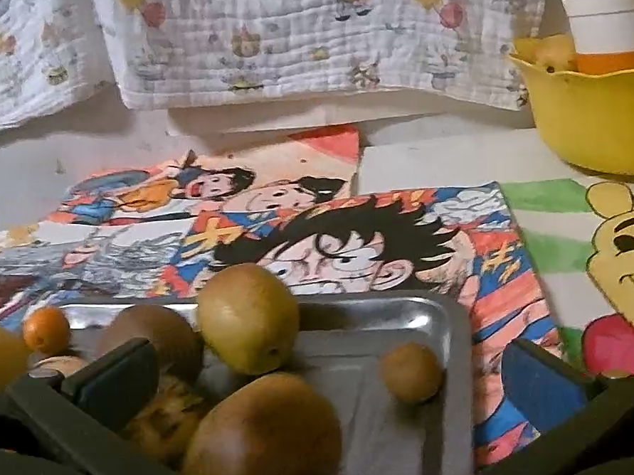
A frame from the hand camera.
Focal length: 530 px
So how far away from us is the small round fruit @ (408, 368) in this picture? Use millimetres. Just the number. 228
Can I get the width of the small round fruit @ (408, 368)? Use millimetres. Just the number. 26
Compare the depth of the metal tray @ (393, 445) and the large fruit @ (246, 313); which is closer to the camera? metal tray
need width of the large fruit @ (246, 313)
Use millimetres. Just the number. 58
